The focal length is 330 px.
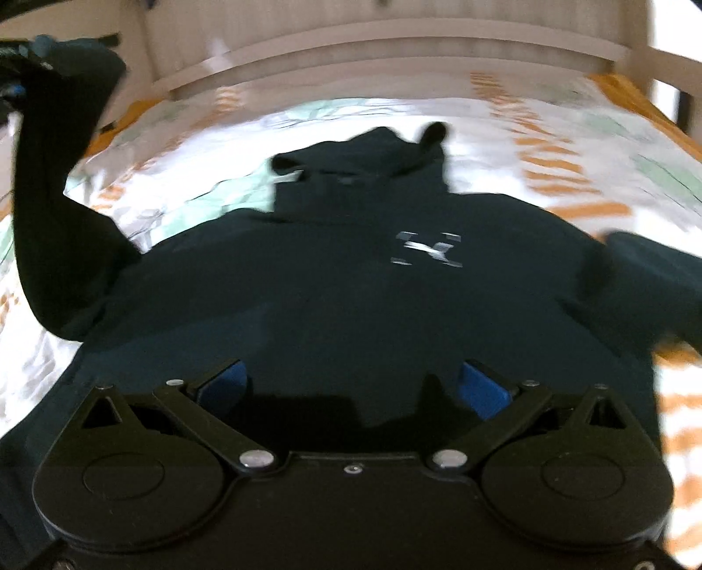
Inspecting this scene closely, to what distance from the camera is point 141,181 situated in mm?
546

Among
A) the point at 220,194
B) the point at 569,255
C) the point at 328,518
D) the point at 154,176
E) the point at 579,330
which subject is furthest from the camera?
the point at 154,176

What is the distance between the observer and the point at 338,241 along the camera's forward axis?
267mm

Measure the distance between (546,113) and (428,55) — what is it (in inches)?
19.83

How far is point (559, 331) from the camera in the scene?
159 millimetres

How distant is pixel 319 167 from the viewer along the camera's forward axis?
0.34 metres

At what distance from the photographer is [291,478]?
52 mm

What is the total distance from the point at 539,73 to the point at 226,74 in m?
1.06

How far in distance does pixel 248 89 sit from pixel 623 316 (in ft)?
3.82

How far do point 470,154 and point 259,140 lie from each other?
396 millimetres

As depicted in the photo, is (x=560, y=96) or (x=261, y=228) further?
(x=560, y=96)

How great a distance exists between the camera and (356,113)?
0.58 m

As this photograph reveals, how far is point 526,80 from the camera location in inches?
27.41

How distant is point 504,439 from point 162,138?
1021 millimetres

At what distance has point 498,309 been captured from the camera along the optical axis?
0.590 ft

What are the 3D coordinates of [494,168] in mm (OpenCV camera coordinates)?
(169, -150, 361)

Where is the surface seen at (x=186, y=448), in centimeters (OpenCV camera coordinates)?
(-3.5, 3.2, 5.5)

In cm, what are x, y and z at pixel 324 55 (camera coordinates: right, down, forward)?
(-11.0, -76.9, 87.6)

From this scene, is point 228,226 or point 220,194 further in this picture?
point 220,194

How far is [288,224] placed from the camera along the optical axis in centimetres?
30.2

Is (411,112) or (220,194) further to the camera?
(411,112)

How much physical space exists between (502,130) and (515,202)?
0.27 meters

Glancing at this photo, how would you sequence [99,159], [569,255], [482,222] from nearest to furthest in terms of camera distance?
1. [569,255]
2. [482,222]
3. [99,159]
